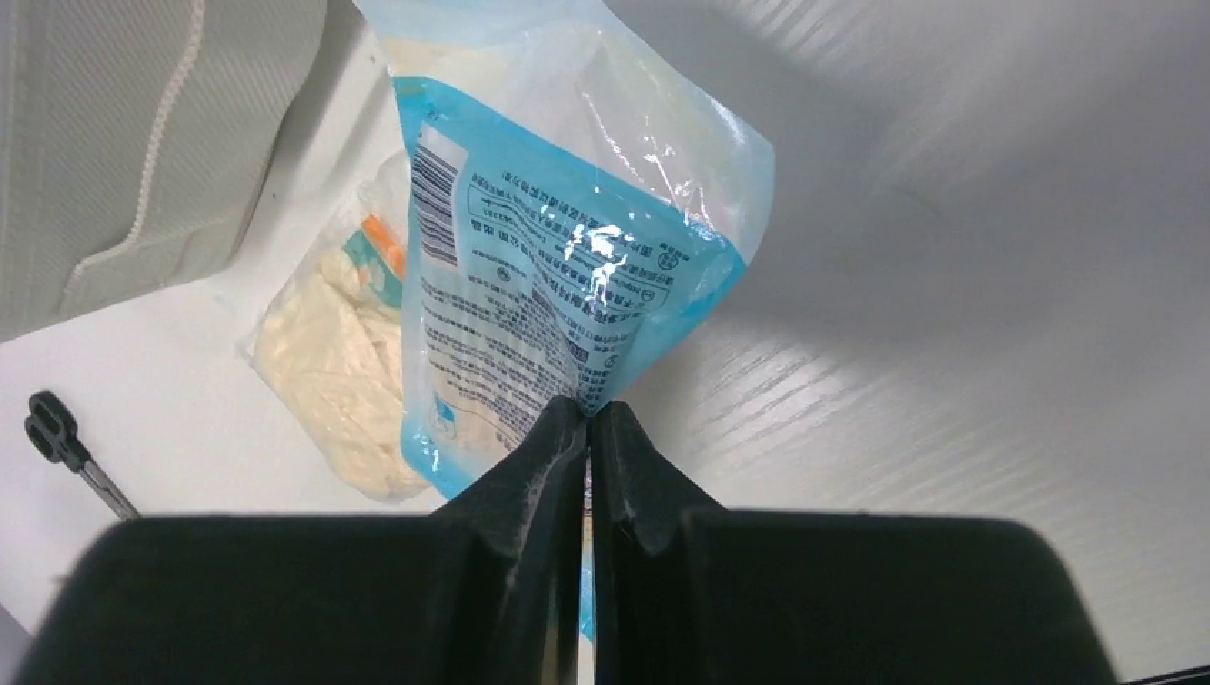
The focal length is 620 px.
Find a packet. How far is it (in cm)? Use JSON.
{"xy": [594, 174], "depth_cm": 12.1}
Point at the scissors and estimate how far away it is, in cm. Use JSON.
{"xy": [52, 427], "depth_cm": 37.5}
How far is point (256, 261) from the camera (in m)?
0.236
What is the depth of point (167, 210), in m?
0.178
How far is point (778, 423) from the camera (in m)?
0.171
